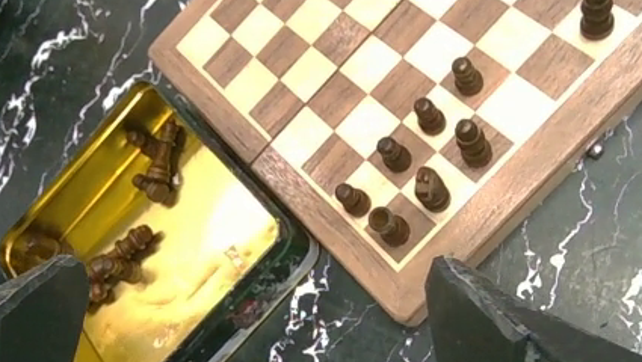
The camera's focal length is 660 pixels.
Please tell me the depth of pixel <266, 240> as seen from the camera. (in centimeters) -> 42.5 cm
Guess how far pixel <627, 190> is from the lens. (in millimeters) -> 356 mm
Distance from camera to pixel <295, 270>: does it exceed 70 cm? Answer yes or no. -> no
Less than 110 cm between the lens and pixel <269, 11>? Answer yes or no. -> yes
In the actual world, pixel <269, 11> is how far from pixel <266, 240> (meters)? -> 0.160 m
